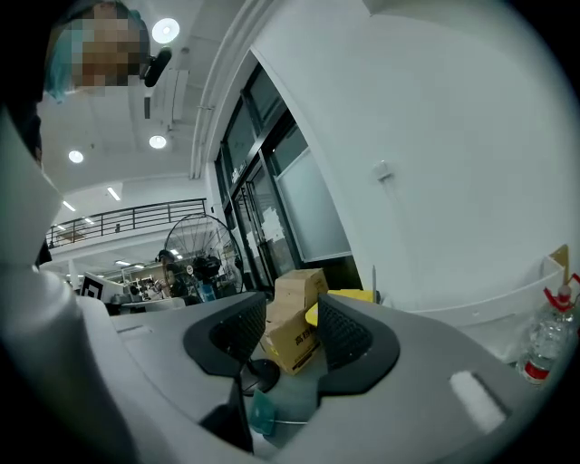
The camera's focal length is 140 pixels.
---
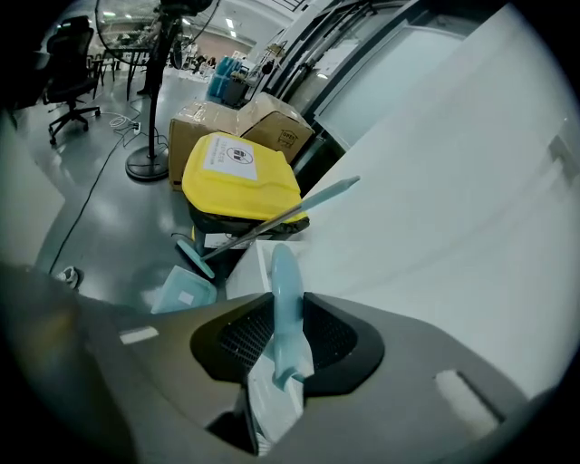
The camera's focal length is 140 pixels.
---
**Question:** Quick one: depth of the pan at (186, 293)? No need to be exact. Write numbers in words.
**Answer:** Fifty-three centimetres.

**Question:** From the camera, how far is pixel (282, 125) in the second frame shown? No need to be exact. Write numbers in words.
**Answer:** Sixty-three centimetres.

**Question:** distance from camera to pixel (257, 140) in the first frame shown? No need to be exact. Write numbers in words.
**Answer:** One hundred ninety-eight centimetres.

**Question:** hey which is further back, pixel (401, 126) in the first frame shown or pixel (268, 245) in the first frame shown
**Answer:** Pixel (268, 245) in the first frame shown.

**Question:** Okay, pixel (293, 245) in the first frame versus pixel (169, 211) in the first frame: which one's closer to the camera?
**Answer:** Pixel (293, 245) in the first frame.

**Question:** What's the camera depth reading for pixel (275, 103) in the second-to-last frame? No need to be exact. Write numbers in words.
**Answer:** One hundred eighty-four centimetres.

